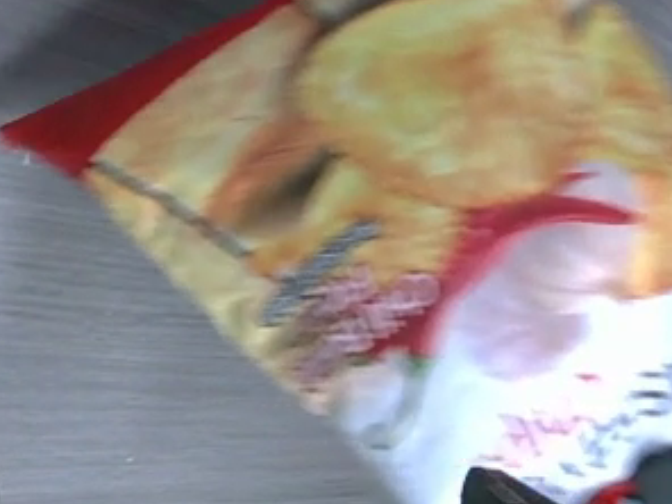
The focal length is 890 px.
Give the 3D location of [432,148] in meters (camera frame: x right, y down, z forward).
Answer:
(0.023, -0.024, 0.225)

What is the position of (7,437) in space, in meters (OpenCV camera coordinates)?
(-0.121, 0.068, 0.315)

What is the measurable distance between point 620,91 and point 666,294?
52 mm

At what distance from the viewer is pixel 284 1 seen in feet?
0.758

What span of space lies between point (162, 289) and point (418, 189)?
14.0cm

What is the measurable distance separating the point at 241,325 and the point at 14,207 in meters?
0.100

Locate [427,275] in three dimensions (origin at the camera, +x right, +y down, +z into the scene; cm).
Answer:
(2.2, 0.6, 22.0)

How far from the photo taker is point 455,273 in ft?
0.721

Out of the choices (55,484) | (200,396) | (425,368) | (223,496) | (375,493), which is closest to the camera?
(425,368)

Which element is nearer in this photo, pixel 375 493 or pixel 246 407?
pixel 246 407

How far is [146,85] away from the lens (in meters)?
0.229

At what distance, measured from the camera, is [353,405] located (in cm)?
21.9

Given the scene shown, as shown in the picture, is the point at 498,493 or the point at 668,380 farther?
the point at 668,380

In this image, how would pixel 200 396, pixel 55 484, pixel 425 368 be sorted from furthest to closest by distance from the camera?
pixel 200 396 → pixel 55 484 → pixel 425 368

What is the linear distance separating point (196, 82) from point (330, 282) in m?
0.060

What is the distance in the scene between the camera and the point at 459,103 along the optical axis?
0.229 m

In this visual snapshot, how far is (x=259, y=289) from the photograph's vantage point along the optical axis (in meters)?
0.223

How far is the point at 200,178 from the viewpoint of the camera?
8.82 inches

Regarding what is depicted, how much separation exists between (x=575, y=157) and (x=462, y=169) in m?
0.028

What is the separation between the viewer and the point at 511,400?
21.8cm

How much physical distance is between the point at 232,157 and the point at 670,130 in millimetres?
110

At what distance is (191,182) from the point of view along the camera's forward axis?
0.735 feet

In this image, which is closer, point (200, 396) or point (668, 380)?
point (668, 380)
